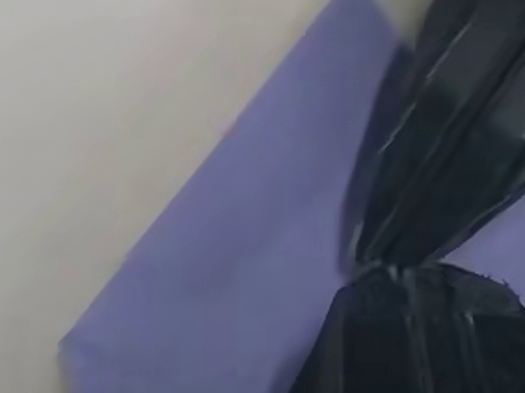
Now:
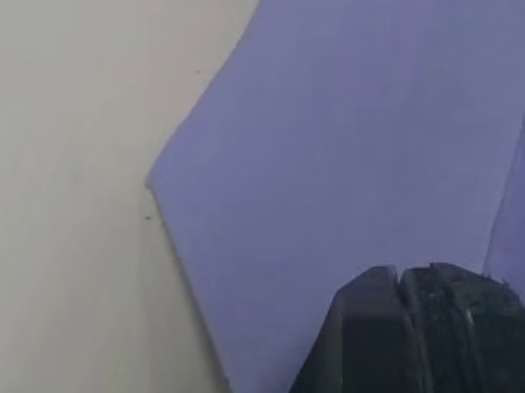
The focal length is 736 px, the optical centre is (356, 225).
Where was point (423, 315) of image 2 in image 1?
on the gripper
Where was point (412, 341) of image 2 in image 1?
on the gripper
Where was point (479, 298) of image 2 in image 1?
on the gripper
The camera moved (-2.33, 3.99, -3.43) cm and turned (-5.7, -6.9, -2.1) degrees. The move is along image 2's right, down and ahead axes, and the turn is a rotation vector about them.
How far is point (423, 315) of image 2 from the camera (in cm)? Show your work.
Match in image 1: it moves with the camera, so can't triangulate
Estimated depth ≈ 7.0 cm
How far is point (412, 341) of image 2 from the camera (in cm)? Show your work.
Match in image 1: it moves with the camera, so can't triangulate
Estimated depth ≈ 6.8 cm
